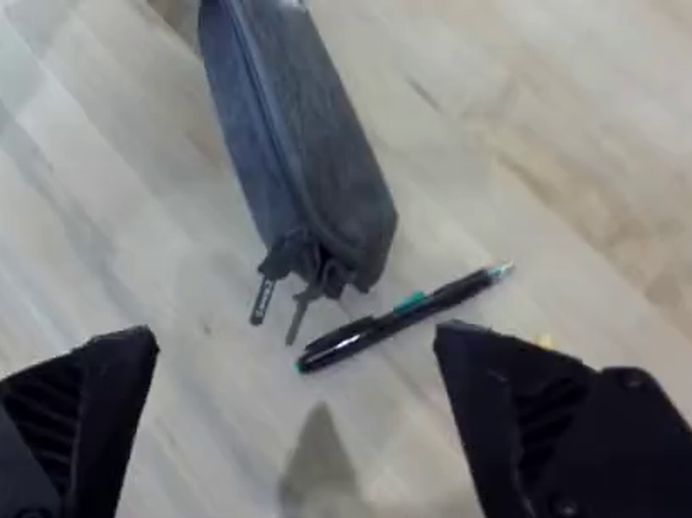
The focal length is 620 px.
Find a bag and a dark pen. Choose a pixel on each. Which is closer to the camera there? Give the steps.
Bag: at (294, 137), depth ≈ 32.2 cm
Dark pen: at (402, 316), depth ≈ 37.5 cm
Compare the depths: 32.2 < 37.5
Closer to the camera: bag
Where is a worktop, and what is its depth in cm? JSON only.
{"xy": [623, 186], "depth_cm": 36.7}
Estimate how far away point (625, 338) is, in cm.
35.1
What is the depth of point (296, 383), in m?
0.39
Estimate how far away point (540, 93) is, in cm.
38.9
